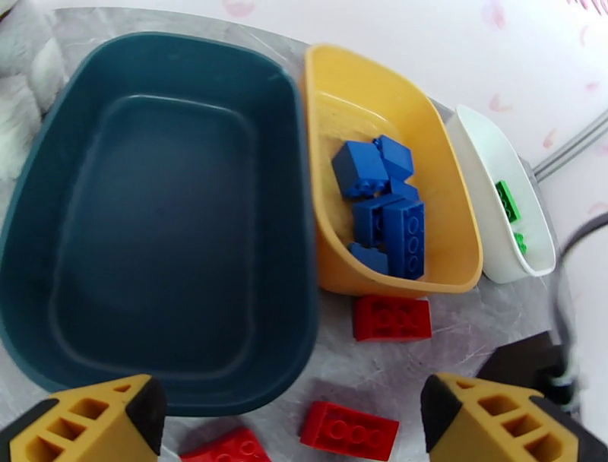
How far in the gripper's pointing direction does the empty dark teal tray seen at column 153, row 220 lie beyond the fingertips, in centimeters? 12.5 centimeters
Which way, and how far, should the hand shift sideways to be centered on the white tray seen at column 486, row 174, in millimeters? Right by 214 millimeters
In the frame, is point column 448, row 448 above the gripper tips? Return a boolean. False
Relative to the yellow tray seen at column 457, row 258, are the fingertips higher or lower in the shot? Lower
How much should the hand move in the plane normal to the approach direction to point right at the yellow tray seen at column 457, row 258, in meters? Right by 0.141 meters and down by 0.049 meters
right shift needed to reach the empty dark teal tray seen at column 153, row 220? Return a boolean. False
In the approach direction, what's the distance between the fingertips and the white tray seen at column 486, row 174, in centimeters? 24.4 centimeters
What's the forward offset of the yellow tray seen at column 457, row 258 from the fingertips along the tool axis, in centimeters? 15.9 centimeters
